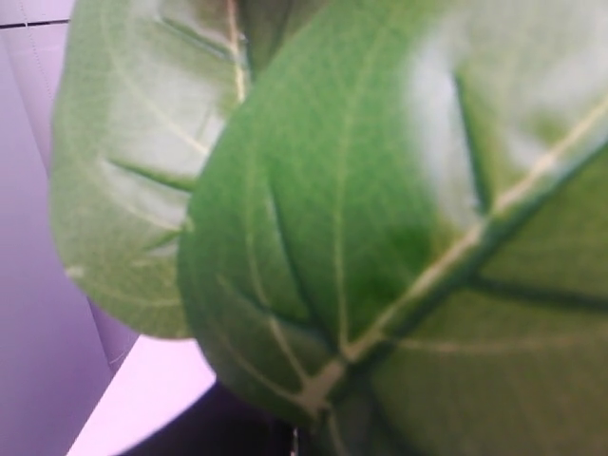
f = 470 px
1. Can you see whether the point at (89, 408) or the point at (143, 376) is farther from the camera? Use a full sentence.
Given the point at (89, 408) and the point at (143, 376), the farther one from the lens is the point at (89, 408).
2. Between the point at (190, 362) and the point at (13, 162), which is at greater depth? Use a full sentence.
Comparing the point at (190, 362) with the point at (13, 162), the object at greater depth is the point at (13, 162).
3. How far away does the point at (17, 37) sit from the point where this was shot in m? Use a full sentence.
From the viewpoint of this photo, the point at (17, 37) is 0.786 metres away.
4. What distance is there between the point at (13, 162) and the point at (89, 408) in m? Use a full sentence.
A string stretched from the point at (13, 162) to the point at (89, 408) would measure 0.475 metres.
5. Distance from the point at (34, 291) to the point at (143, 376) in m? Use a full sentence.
Between the point at (143, 376) and the point at (34, 291), the distance is 0.370 metres.
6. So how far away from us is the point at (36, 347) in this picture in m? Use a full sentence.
The photo places the point at (36, 347) at a depth of 0.773 metres.
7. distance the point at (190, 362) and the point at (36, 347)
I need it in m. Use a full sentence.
The straight-line distance between the point at (190, 362) and the point at (36, 347) is 0.391 metres.
